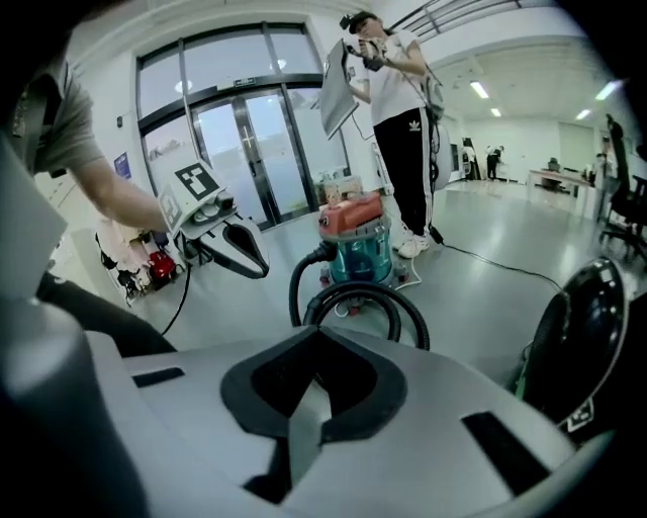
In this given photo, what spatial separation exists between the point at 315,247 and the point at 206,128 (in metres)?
2.717

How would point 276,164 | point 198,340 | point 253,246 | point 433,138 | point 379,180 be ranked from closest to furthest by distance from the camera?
1. point 253,246
2. point 433,138
3. point 198,340
4. point 276,164
5. point 379,180

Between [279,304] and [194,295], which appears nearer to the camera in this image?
[279,304]

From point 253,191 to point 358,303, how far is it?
8.511 ft

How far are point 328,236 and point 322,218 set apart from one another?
0.087 meters

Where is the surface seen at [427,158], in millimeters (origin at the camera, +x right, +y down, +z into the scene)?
(544, -482, 606)

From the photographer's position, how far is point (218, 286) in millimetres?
1240

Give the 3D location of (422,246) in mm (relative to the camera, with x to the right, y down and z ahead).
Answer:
(663, -47, 882)

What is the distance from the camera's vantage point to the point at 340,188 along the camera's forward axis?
8.234 feet

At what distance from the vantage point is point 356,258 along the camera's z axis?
609mm

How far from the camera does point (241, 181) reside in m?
2.303

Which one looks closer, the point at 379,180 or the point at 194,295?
the point at 194,295

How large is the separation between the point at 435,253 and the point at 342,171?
2756 millimetres

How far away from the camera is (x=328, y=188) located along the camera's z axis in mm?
2679

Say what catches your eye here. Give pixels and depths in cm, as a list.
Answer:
- vacuum cleaner (354, 243): 57.4 cm

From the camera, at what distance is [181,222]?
0.501 ft

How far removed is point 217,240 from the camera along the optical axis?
18.9 centimetres

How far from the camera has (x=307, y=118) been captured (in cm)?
235.4
